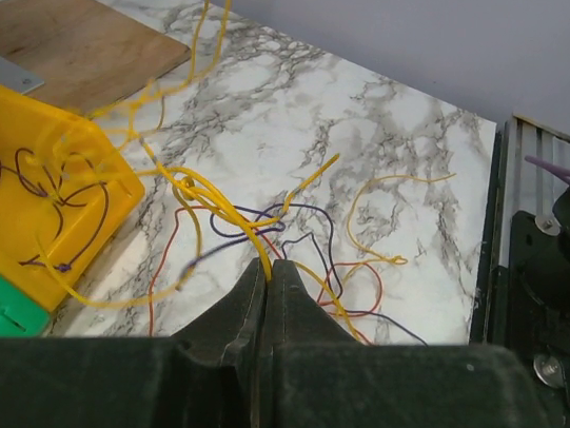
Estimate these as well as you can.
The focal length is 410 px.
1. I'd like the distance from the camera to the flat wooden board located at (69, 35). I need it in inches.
19.5 inches or so.
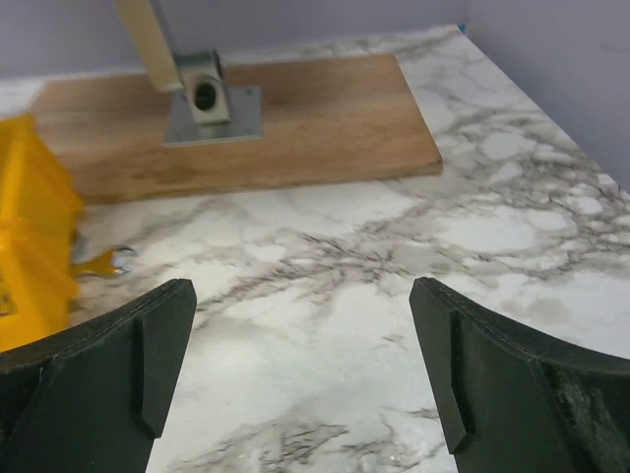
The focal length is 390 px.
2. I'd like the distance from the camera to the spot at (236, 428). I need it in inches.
9.1 inches or so.
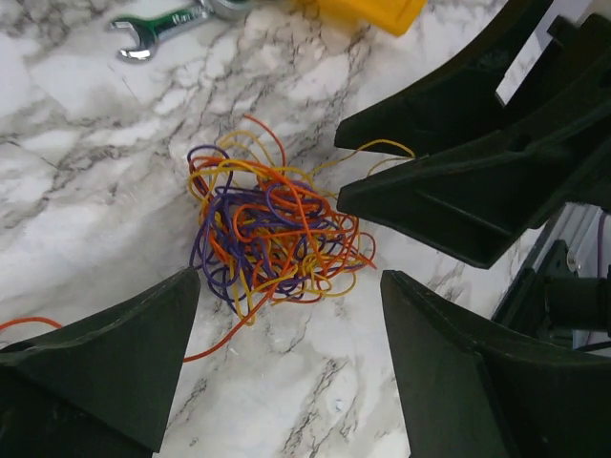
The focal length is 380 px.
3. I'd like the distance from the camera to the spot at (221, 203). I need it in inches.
7.8 inches or so.
